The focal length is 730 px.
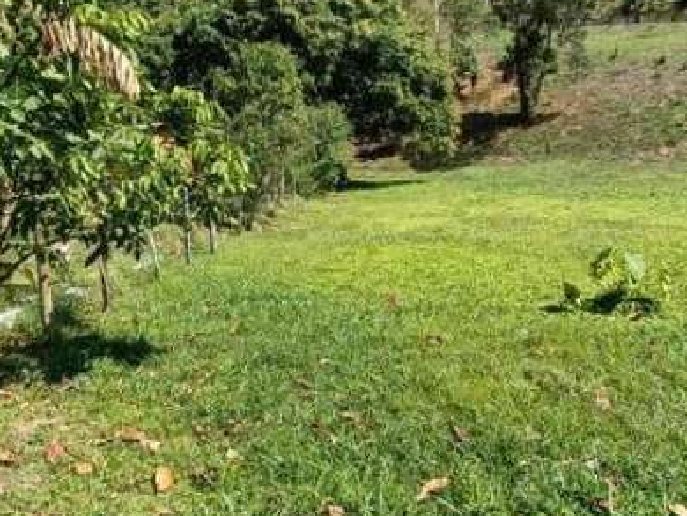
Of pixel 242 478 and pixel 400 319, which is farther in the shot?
pixel 400 319

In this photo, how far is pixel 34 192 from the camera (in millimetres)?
4077

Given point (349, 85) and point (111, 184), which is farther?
point (349, 85)

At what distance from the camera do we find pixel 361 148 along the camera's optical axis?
2766cm

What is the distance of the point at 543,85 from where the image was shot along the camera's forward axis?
27.6 m

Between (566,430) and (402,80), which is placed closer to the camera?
(566,430)

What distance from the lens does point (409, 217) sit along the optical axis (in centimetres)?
1341

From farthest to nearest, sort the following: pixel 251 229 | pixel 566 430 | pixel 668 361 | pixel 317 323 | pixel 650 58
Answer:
pixel 650 58 → pixel 251 229 → pixel 317 323 → pixel 668 361 → pixel 566 430

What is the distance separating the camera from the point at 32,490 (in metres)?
3.38

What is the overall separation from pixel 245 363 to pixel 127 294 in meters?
2.61

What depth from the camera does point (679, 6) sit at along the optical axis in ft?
145

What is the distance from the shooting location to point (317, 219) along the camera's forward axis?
13.8 meters

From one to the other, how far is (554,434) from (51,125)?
3.05m

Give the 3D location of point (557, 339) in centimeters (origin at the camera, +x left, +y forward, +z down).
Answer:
(-154, 526, 58)

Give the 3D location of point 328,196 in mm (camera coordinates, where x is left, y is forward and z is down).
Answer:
(379, 18169, -1555)

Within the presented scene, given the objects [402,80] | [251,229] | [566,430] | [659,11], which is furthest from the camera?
[659,11]

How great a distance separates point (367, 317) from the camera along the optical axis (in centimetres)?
607

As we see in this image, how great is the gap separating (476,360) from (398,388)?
2.40ft

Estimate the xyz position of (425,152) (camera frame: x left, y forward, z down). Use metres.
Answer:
(-2.57, 22.80, -3.34)

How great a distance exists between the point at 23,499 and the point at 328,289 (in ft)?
13.9

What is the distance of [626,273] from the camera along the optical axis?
614 centimetres

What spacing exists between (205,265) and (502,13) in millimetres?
19929

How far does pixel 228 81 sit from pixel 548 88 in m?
16.6
